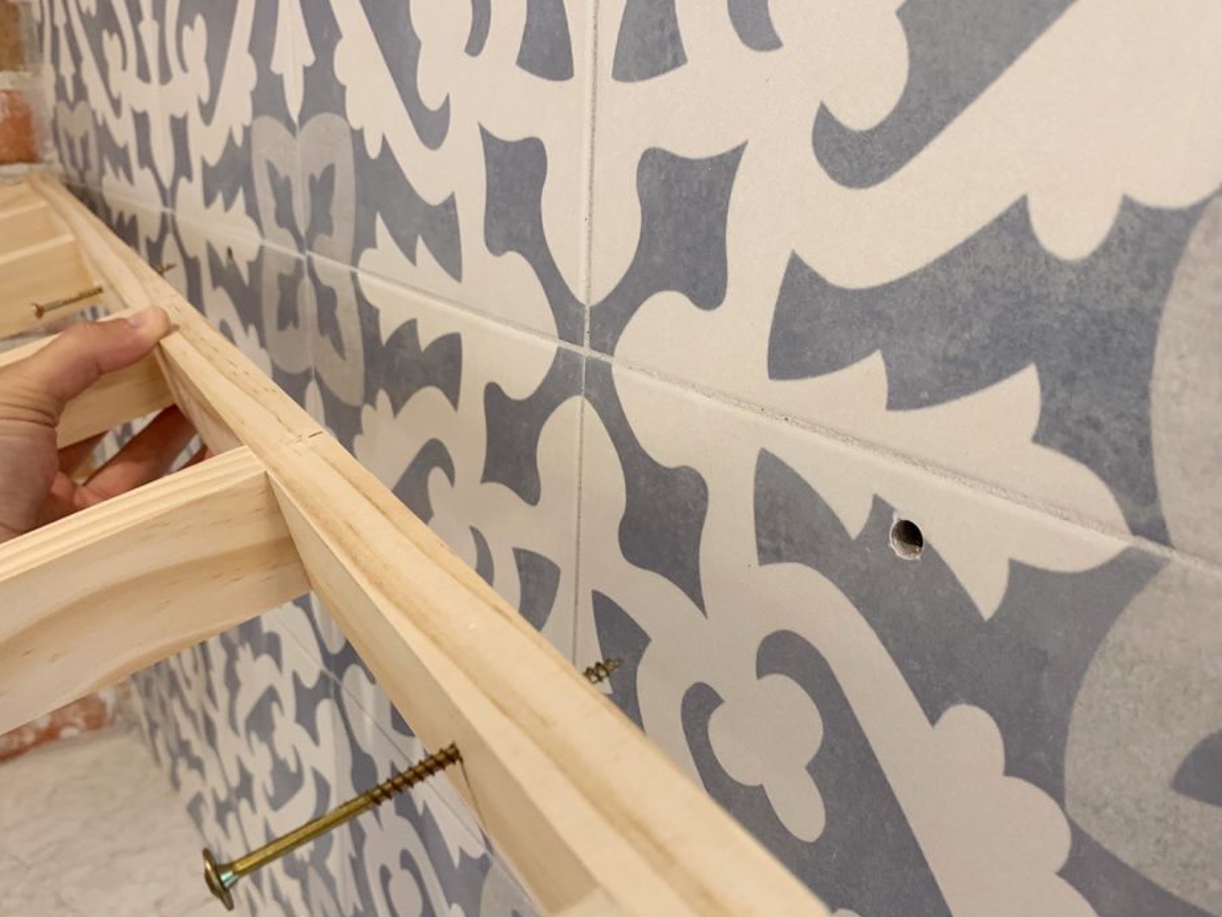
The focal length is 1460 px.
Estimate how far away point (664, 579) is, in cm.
42.7
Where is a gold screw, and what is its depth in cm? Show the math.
Pixel: (320, 826)
Endpoints: (208, 885), (455, 751)
Size in the image = sqrt((455 - 208)^2 + (885 - 751)^2) = 281 px
Actual size ≈ 6.5 cm
Distance = focal length * actual size / size in the image = 1460 * 6.5 / 281 = 33.8 cm
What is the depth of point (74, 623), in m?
0.375
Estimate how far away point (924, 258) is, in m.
0.334
